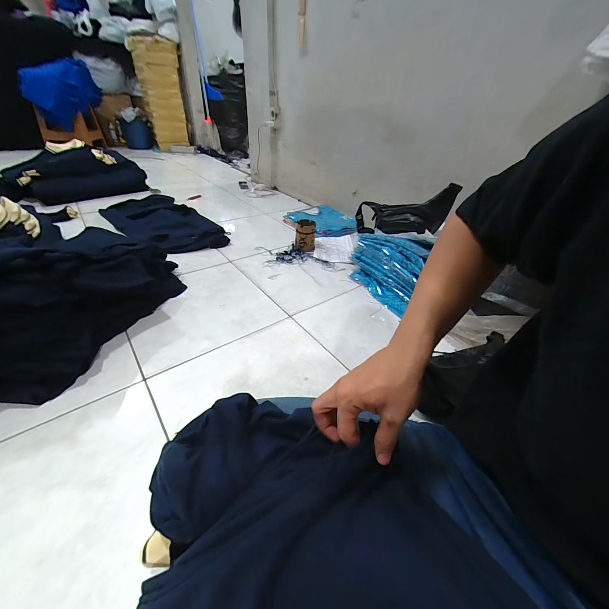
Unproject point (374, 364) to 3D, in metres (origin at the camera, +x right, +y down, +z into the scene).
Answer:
(0.077, 0.065, 0.301)

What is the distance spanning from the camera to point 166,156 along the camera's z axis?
231.1 centimetres

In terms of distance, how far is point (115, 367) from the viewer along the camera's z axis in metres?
0.632

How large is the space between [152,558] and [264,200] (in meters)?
1.586

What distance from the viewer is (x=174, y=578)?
0.291 metres

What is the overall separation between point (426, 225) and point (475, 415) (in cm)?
67.3

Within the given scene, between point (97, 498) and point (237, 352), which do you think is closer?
point (97, 498)

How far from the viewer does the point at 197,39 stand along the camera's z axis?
1990 millimetres

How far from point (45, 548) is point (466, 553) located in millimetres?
540

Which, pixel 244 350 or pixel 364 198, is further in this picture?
pixel 364 198

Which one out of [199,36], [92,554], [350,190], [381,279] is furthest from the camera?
[199,36]

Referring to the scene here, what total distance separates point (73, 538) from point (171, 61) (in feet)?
9.381

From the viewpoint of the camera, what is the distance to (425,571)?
0.785 ft

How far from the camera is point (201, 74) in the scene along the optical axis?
7.198 feet

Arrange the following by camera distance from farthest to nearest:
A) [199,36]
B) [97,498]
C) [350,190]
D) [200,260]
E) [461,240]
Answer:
[199,36]
[350,190]
[200,260]
[97,498]
[461,240]

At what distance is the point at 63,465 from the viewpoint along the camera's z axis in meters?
0.470

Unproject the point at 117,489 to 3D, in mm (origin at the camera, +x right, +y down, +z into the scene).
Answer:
(-304, 302, 449)

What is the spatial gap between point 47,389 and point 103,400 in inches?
4.34

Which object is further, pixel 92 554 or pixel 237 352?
pixel 237 352

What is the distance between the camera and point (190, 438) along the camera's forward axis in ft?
1.153

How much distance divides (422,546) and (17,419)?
2.342ft

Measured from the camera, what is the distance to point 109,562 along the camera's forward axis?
383 millimetres

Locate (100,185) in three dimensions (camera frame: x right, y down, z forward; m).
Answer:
(-1.092, -0.635, 1.472)
